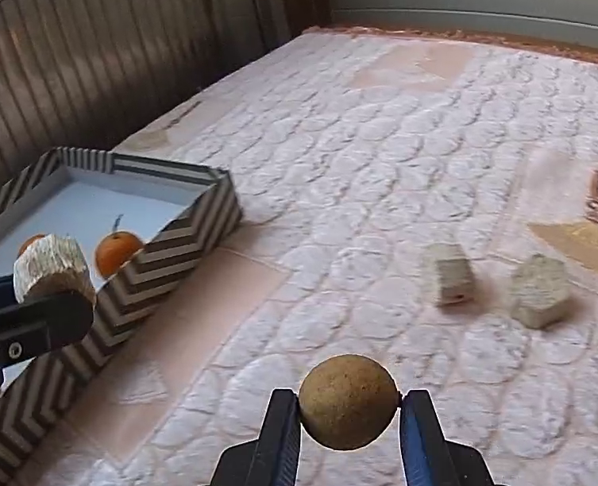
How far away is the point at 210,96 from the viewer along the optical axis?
0.522 meters

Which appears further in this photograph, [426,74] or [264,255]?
[426,74]

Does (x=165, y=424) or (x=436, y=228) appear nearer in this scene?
(x=165, y=424)

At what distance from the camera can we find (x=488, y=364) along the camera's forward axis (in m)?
0.194

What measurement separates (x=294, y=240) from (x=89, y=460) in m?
0.165

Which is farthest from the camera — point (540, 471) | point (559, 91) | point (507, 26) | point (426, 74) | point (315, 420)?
point (507, 26)

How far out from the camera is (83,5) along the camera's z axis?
0.505 meters

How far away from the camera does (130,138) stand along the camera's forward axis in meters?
0.474

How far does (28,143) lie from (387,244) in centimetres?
44.7

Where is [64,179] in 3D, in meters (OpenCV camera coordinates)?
(-0.219, -0.062, 0.419)

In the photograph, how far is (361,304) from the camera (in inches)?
9.27

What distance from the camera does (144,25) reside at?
588mm

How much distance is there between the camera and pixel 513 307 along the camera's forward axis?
21.2 cm

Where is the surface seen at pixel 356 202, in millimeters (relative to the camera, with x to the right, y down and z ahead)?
(36, -26, 306)

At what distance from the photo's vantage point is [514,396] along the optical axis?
17.9 centimetres

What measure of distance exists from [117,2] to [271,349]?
0.529m

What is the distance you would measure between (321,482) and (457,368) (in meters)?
0.076

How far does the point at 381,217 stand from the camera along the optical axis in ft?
0.931

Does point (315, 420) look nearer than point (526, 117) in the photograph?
Yes

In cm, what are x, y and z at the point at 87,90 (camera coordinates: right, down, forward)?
(-26.3, -19.2, 54.7)

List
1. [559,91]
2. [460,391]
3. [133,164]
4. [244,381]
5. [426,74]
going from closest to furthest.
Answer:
1. [460,391]
2. [244,381]
3. [133,164]
4. [559,91]
5. [426,74]

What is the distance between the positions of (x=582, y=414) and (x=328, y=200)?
20.0 centimetres

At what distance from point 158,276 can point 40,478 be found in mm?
124
